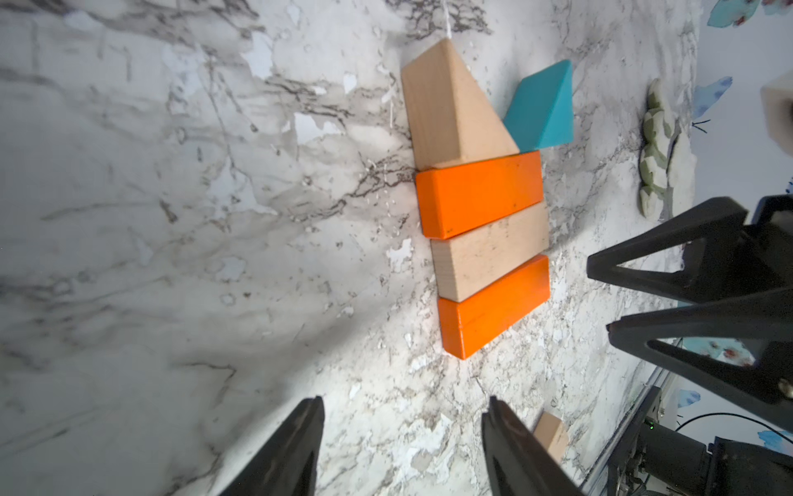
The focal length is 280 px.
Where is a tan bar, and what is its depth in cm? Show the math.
Position in the image: (488, 254)
Opposite edges: (484, 225), (502, 277)
Span in pixels = sqrt((502 - 484)^2 + (277 - 225)^2) = 55 px
True span: about 3.0 cm
Depth = focal length * true span / span in pixels = 280 * 3.0 / 55 = 15.3 cm
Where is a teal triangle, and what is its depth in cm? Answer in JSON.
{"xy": [542, 106], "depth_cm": 14.4}
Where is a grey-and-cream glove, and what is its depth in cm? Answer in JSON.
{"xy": [661, 150], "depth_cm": 32.4}
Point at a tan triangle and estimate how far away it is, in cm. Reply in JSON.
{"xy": [445, 106], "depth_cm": 10.6}
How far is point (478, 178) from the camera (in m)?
0.133
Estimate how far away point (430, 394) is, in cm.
14.5
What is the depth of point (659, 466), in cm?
35.0
